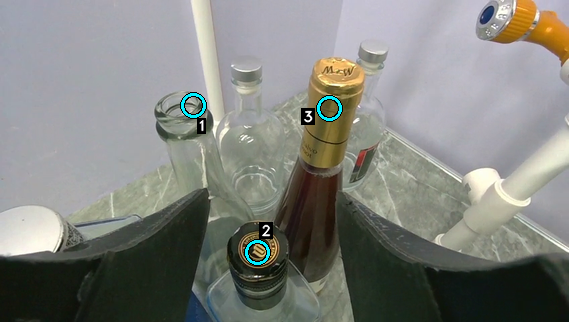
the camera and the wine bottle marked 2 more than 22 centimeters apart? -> nope
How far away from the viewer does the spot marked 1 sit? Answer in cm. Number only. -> 16.3
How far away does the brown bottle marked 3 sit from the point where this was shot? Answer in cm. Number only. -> 15.2
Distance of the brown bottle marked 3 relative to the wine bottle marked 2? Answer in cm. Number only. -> 8.0
